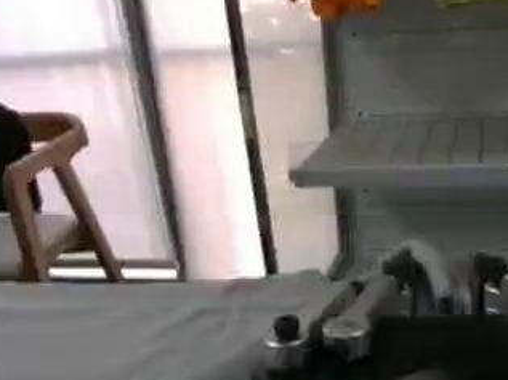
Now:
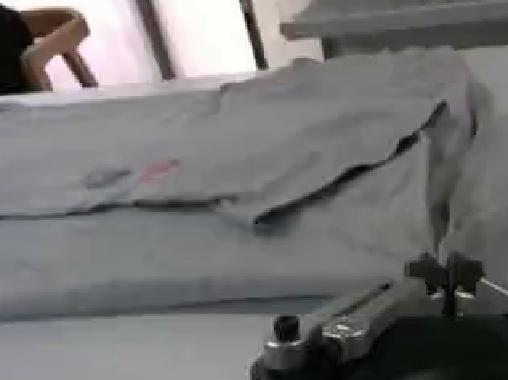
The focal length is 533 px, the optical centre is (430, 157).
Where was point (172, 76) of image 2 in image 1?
[170, 190]
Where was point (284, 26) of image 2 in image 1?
[293, 173]
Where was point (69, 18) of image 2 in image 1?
[70, 126]
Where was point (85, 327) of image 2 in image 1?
out of view
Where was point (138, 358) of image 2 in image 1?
out of view
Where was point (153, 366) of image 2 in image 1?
out of view
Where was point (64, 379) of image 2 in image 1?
out of view
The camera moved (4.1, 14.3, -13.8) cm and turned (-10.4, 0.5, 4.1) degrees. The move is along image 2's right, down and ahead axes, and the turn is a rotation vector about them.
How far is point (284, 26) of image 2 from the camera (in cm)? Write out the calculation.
Match in image 1: (293, 173)
Lens distortion: small
Without the rotation = (293, 173) rotated by (10.4, -0.5, -4.1) degrees = (285, 86)
Parallax in y = 86 - 26 = 60 px
Pixels from centre = 86 - 157 = -71 px
Depth = (focal length * move down - pixels from centre * move ahead) / parallax = (533 * 14.3 - (-71) * (-13.8)) / 60 = (7621.9 - 979.8) / 60 = 6642.1 / 60 = 110.7 cm
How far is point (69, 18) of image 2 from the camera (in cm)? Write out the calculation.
Match in image 1: (70, 126)
Lens distortion: too large to triangulate
Depth by eye ≈ 165.8 cm
